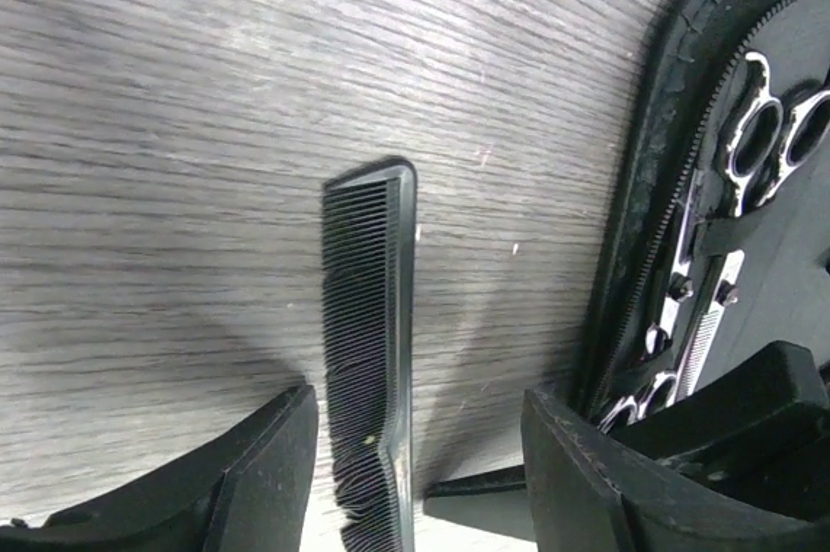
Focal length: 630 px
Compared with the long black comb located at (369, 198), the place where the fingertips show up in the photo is lower.
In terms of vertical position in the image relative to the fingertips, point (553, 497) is further down.
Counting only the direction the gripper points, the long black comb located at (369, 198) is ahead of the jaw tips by 2 cm.
